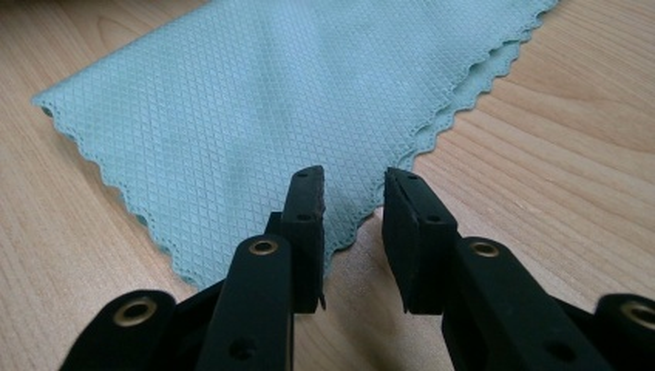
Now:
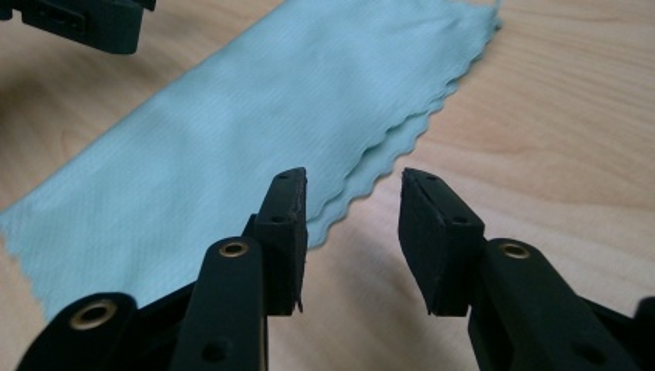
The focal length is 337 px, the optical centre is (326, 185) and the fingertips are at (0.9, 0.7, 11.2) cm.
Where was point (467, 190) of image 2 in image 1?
[536, 128]
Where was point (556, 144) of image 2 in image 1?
[627, 98]
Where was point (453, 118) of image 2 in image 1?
[523, 62]
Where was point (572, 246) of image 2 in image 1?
[641, 187]
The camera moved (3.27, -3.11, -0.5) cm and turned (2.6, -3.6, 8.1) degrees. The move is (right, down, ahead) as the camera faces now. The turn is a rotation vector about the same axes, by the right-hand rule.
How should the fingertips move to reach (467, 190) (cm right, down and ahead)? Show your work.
Match in image 1: (536, 128)
Lens distortion: small
With the camera's turn undone = (536, 128) rotated by (-2.6, 3.6, -8.1) degrees = (555, 110)
Parallax in x = 555 - 467 = 88 px
Pixels from centre = 555 - 326 = 229 px
Depth = (focal length * move right - pixels from centre * move ahead) / parallax = (337 * 3.27 - 229 * (-0.5)) / 88 = (1101.99 - (-114.5)) / 88 = 1216.49 / 88 = 13.8 cm
Right of the camera = (x - centre x) * depth / focal length = (467 - 326) * 13.8 / 337 = 5.8 cm
Down from the camera = (y - centre y) * depth / focal length = (190 - 185) * 13.8 / 337 = 0.2 cm
Offset = (right, down, depth) - fingertips = (5.8, 0.2, 13.8) - (0.9, 0.7, 11.2) = (4.9, -0.5, 2.6) cm
Would the fingertips close on that exact spot? no
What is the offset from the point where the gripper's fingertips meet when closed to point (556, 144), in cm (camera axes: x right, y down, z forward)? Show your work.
Match in image 1: (627, 98)
Lens distortion: small
With the camera's turn undone = (627, 98) rotated by (-2.6, 3.6, -8.1) degrees = (647, 65)
Parallax in x = 647 - 556 = 91 px
Pixels from centre = 647 - 326 = 321 px
Depth = (focal length * move right - pixels from centre * move ahead) / parallax = (337 * 3.27 - 321 * (-0.5)) / 91 = (1101.99 - (-160.5)) / 91 = 1262.49 / 91 = 13.9 cm
Right of the camera = (x - centre x) * depth / focal length = (556 - 326) * 13.9 / 337 = 9.5 cm
Down from the camera = (y - centre y) * depth / focal length = (144 - 185) * 13.9 / 337 = -1.7 cm
Offset = (right, down, depth) - fingertips = (9.5, -1.7, 13.9) - (0.9, 0.7, 11.2) = (8.6, -2.4, 2.7) cm
Would the fingertips close on that exact spot? no
